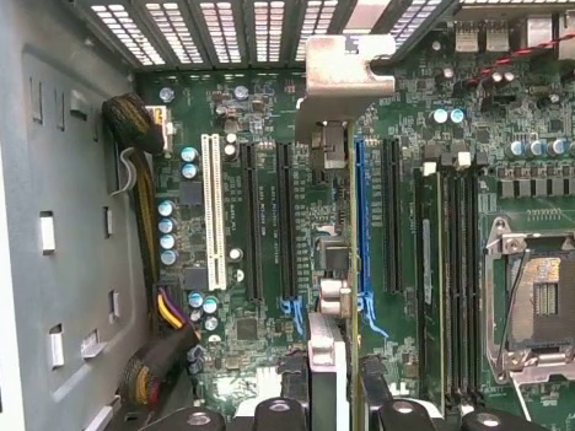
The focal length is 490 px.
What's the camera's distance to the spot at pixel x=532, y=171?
286 mm.
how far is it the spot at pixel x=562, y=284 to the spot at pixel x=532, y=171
72 mm.
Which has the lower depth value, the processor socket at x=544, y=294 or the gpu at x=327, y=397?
The gpu.
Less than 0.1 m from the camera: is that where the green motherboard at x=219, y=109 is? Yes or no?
No.
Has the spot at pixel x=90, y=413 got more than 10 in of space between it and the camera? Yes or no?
No.
